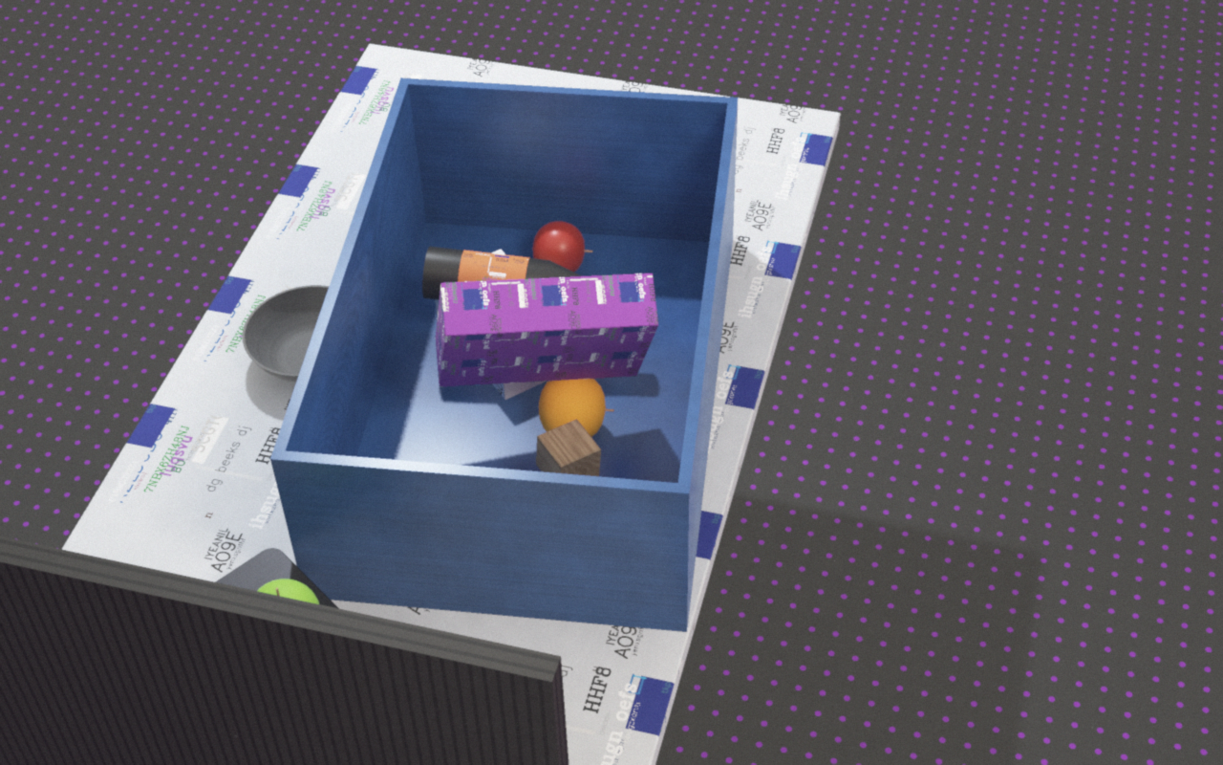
distance camera to the box at x=544, y=329 (metres) ... 1.8
depth to the cube at x=568, y=450 (metres) ... 1.8
the box at x=544, y=329 maximum length (metres) ... 0.2
